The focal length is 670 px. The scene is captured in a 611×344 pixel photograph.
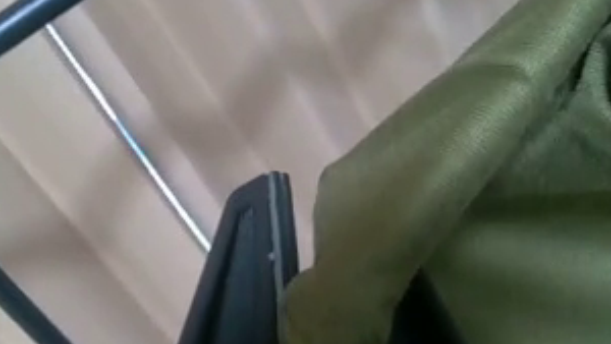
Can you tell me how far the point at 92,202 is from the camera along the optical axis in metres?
0.665

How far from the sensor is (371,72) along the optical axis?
2.487 feet

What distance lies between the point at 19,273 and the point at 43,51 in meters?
0.237

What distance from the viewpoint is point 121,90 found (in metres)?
0.642

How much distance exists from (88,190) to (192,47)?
0.177 meters

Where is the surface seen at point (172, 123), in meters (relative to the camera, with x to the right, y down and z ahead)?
(-0.137, -0.050, 0.677)

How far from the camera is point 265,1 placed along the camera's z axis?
0.680 meters

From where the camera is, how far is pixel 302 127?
29.44 inches

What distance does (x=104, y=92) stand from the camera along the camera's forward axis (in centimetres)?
63.5

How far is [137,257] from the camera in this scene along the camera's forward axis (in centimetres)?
70.7

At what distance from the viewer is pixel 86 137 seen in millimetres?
638

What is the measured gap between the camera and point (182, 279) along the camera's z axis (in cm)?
74.2

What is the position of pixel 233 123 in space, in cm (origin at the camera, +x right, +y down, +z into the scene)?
(-7.8, -5.2, 70.9)

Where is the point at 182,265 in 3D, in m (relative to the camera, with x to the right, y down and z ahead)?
(-0.140, 0.105, 0.737)

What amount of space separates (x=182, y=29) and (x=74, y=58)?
0.107 m
